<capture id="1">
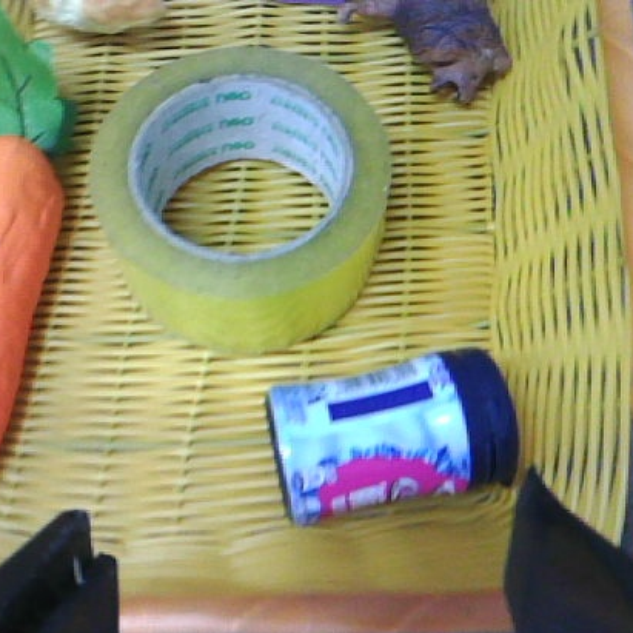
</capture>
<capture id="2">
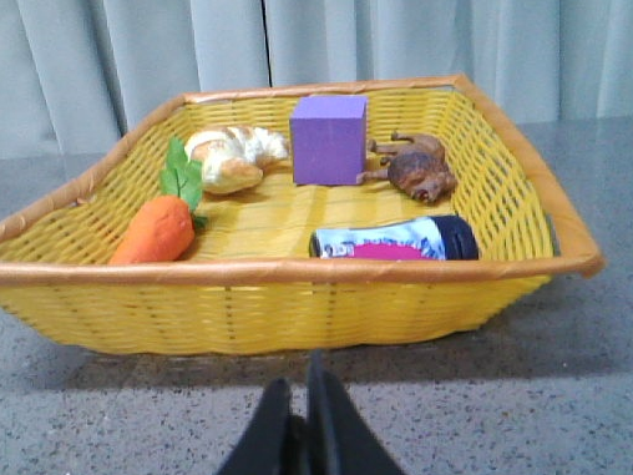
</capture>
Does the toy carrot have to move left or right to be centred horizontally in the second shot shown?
right
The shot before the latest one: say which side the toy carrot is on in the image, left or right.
left
